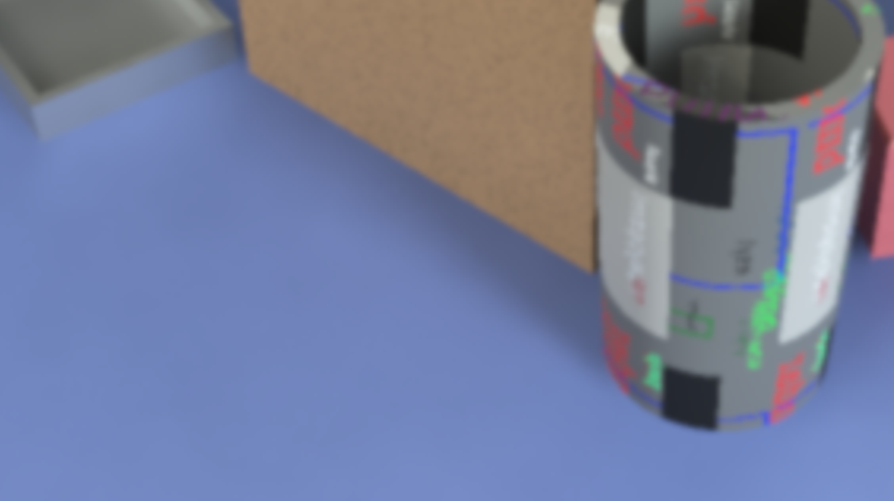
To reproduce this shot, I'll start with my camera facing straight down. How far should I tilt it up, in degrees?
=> 45 degrees
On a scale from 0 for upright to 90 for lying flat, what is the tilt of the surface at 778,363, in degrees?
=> 2 degrees
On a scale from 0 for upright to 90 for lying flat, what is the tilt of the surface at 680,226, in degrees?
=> 2 degrees
